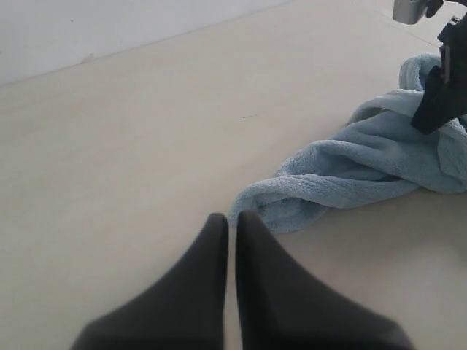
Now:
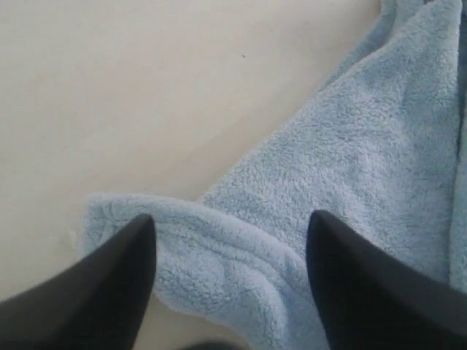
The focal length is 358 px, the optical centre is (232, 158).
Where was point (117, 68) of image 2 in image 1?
[167, 219]
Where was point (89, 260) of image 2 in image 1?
on the gripper
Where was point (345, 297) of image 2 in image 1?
on the gripper
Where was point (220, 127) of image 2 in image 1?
hidden
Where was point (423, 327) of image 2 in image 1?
on the gripper
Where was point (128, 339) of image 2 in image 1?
on the gripper
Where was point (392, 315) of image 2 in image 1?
on the gripper
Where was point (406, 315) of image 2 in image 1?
on the gripper
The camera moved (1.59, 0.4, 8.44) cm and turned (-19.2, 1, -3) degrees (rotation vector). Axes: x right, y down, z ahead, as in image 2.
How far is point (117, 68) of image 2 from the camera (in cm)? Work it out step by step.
Same point in image 1: (167, 219)
Lens distortion: small
Corrected for the turn = (167, 219) rotated by (19.2, -1, 3) degrees = (160, 94)
Parallax in x = 160 - 117 = 43 px
Pixels from centre = 160 - 232 = -72 px
Depth = (focal length * move right - pixels from centre * move ahead) / parallax = (358 * 1.59 - (-72) * 8.44) / 43 = (569.22 - (-607.68)) / 43 = 1176.9 / 43 = 27.4 cm
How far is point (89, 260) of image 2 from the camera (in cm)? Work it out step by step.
Same point in image 1: it moves with the camera, so can't triangulate
Depth by eye ~ 8.3 cm
